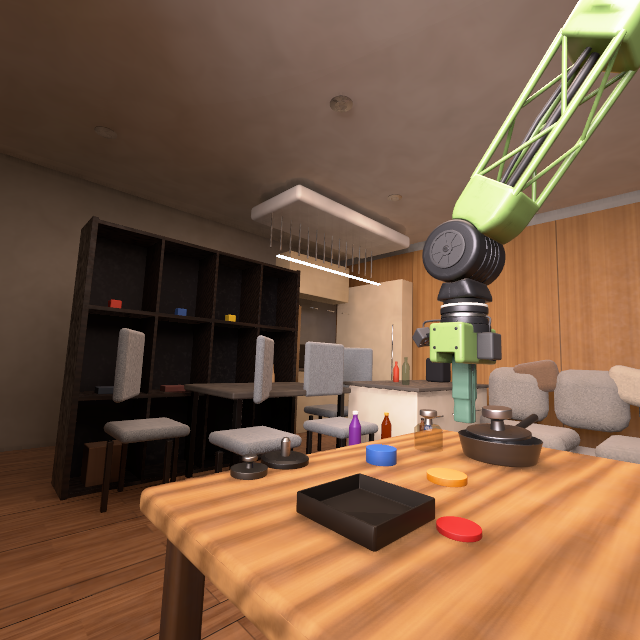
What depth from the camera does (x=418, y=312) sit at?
565.5 cm

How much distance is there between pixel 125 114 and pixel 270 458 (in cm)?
339.0

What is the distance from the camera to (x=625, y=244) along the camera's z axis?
12.781 ft

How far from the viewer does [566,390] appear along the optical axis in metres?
3.408

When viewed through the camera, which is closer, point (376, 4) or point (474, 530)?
point (474, 530)

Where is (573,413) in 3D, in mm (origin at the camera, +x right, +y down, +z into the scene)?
(2386, 880, 3348)

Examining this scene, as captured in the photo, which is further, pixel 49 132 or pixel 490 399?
pixel 490 399

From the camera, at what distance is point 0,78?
8.653 ft

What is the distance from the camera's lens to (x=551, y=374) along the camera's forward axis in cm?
354.0

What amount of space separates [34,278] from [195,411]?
7.962 feet

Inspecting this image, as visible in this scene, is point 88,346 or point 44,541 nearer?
point 44,541

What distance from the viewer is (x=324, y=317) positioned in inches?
265.11

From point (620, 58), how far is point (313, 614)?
2.129ft

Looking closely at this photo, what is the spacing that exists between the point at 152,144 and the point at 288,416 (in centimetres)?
303.7

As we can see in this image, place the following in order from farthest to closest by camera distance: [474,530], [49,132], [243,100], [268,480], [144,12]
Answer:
[49,132] → [243,100] → [144,12] → [268,480] → [474,530]

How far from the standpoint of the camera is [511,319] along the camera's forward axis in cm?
465.2

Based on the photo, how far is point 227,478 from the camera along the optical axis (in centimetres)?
63.0

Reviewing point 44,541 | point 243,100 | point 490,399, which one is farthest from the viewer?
point 490,399

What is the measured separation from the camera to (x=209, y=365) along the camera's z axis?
10.561 feet

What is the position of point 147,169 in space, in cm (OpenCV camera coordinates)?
(-187.1, -163.2, 385.9)

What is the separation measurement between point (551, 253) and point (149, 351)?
4642 millimetres

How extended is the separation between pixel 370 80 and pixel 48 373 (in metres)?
4.177

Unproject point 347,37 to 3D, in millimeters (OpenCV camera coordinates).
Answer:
(170, -1744, 2196)
